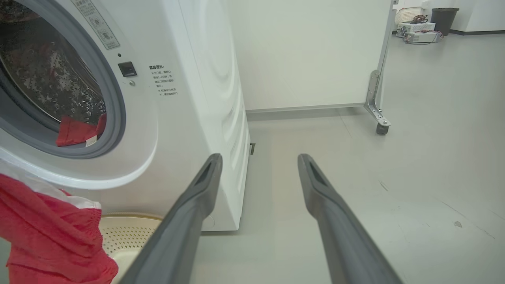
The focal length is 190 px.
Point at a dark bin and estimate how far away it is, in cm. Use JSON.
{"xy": [444, 14], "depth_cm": 188.5}
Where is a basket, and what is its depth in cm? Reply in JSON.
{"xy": [405, 15], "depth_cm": 216.0}
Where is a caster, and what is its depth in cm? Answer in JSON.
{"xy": [383, 129], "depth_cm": 80.0}
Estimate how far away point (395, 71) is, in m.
1.349
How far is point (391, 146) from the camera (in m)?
0.747
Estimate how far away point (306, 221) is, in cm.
54.2
